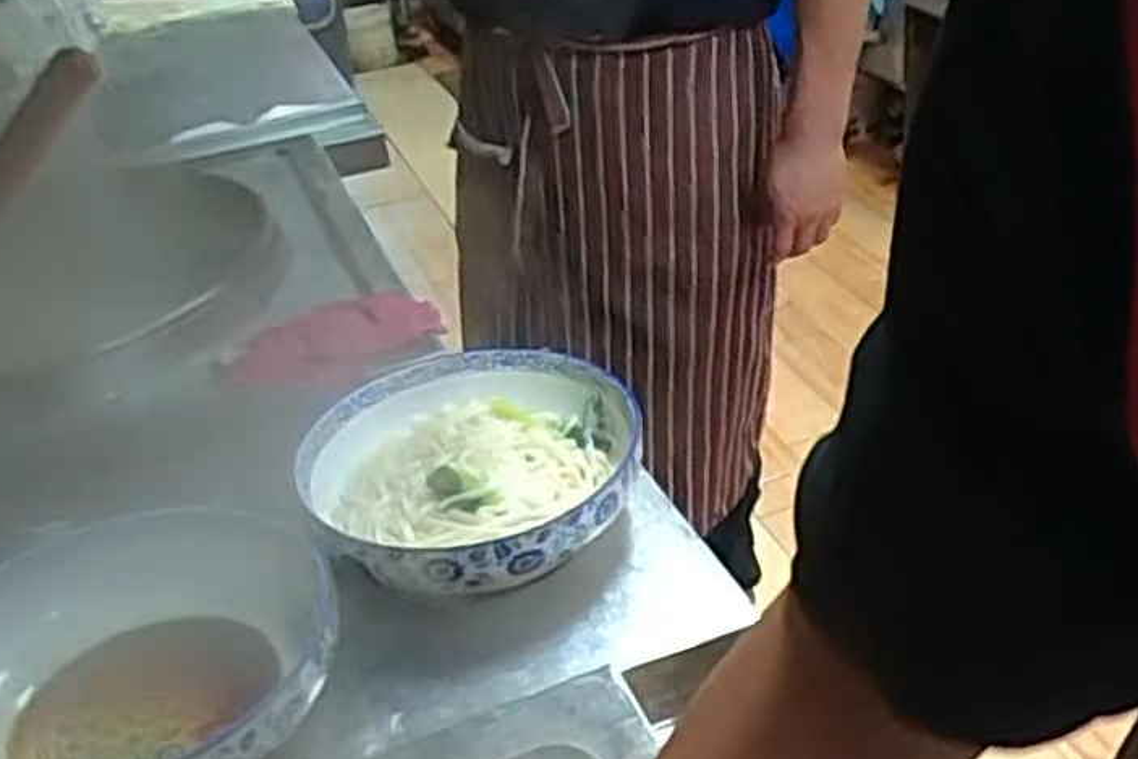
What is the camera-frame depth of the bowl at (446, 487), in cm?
74.9
